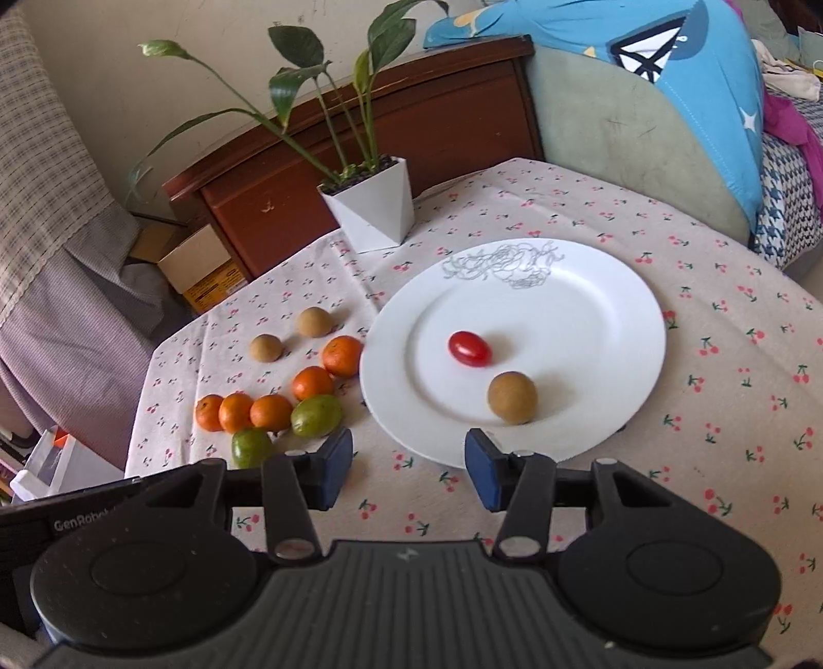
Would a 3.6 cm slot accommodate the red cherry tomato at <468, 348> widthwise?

yes

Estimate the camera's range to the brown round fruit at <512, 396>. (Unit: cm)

18.9 cm

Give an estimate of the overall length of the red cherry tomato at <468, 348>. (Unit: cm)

3.0 cm

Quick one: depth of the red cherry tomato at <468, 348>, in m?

0.232 m

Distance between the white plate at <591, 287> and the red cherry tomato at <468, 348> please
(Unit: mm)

104 mm

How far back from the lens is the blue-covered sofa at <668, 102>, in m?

0.242 m

